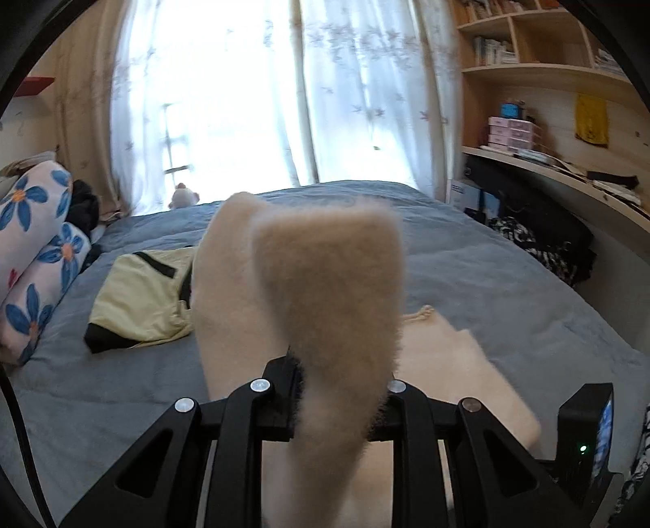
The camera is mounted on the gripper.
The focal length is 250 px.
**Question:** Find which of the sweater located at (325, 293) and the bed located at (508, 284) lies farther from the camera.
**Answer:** the bed

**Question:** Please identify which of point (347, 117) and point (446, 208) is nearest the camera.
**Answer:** point (446, 208)

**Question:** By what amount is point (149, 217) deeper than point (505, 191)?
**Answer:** 5.9 in

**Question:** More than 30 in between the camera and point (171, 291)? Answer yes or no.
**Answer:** no

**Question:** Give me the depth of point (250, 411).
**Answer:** 2.5 in

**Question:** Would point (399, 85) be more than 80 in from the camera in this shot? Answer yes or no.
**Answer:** no

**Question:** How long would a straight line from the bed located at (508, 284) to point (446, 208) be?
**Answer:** 20.6 in

